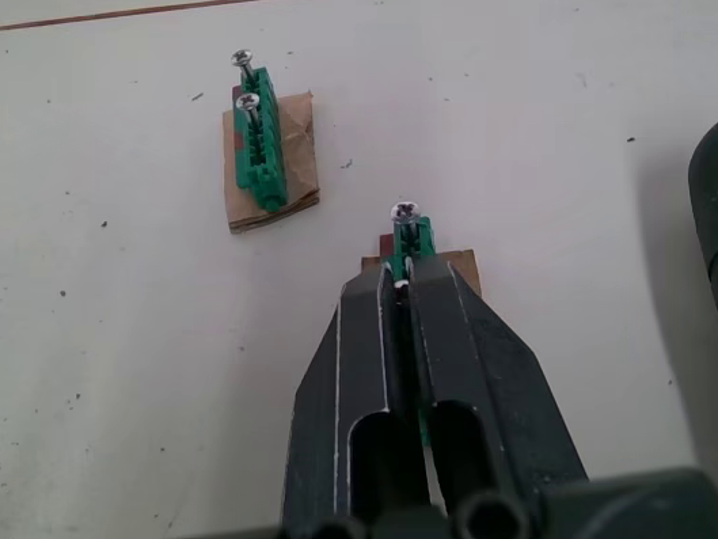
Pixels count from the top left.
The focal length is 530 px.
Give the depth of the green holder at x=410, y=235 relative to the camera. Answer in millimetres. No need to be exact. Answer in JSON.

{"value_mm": 114}

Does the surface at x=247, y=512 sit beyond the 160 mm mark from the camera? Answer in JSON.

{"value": false}

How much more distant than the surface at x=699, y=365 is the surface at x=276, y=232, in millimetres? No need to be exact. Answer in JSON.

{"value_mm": 24}

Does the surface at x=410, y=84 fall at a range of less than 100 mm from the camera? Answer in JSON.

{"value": false}

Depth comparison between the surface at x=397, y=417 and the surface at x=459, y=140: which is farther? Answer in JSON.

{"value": "surface at x=459, y=140"}

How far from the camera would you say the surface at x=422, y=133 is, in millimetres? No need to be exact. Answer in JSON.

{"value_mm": 144}

